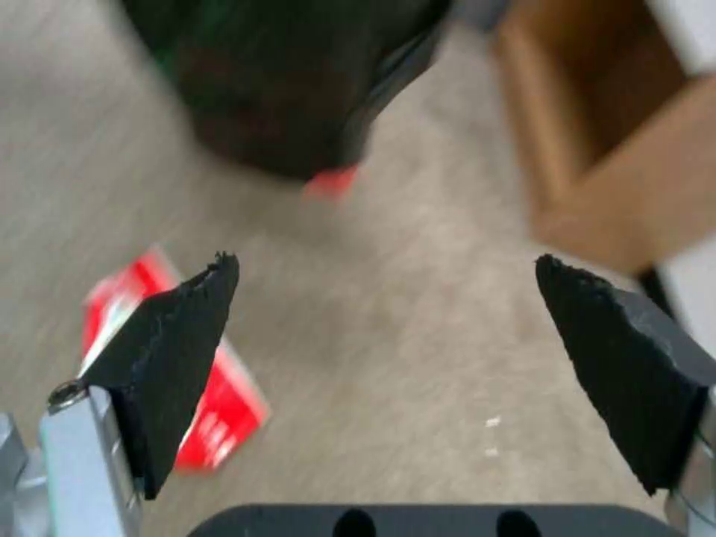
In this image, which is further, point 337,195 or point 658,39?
point 658,39

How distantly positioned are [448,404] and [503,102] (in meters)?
0.541

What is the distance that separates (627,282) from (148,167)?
0.872 m

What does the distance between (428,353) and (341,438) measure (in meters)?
0.146

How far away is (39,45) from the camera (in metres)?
0.374

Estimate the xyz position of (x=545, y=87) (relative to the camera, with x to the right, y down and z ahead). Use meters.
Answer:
(0.384, -0.279, 0.736)

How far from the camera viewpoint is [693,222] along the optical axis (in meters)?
0.647

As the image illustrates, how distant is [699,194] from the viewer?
0.593 metres

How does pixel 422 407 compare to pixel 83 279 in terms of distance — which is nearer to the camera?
pixel 83 279

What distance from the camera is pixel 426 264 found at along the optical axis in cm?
50.8

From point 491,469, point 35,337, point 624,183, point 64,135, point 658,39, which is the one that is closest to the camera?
point 35,337

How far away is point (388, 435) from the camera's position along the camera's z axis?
395 mm

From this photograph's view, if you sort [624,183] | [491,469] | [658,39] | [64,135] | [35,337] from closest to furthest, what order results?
[35,337], [64,135], [491,469], [624,183], [658,39]

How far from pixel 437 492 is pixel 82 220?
41.2 cm

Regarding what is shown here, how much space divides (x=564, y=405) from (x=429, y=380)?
0.787ft

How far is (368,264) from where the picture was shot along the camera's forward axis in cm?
46.4

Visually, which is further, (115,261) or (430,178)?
(430,178)

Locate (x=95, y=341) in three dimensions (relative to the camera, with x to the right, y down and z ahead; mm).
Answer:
(-211, 43, 290)

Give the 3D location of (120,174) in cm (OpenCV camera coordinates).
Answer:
(-24.0, -7.2, 36.4)

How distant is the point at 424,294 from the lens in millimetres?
489

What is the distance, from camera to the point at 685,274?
0.696 metres

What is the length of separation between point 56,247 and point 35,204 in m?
0.036

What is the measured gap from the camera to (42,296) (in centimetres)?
30.2
